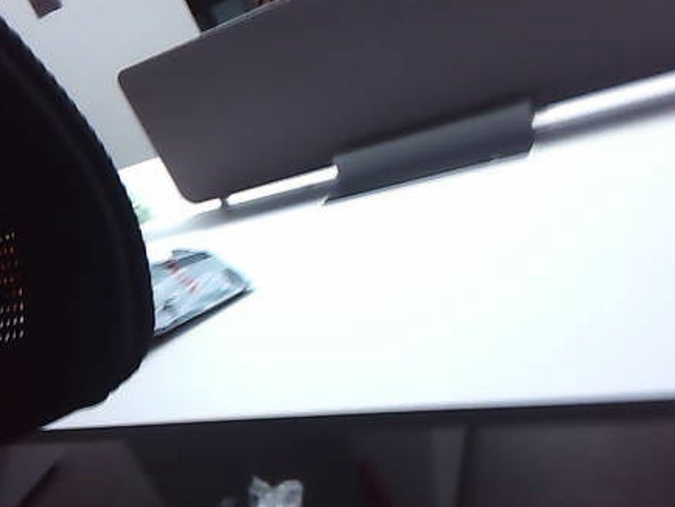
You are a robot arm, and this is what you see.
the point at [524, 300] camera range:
72.6cm
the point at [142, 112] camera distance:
152.7cm
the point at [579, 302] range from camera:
68.8cm
